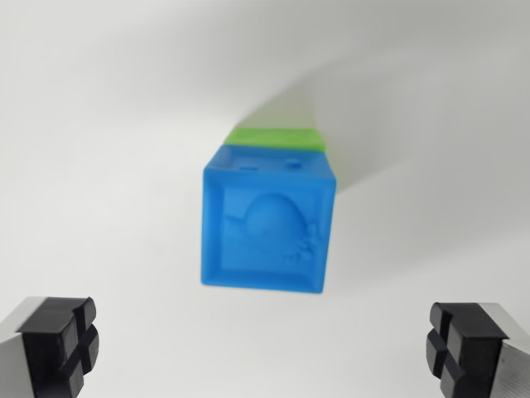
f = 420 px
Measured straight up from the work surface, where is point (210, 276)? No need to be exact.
4 inches
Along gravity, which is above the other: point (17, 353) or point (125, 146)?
point (17, 353)
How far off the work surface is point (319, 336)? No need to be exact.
0 inches
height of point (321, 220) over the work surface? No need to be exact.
4 inches
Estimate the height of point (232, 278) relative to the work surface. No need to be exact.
4 inches
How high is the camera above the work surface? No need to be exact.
11 inches
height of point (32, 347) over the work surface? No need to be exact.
8 inches
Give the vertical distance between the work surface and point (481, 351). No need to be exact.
8 inches
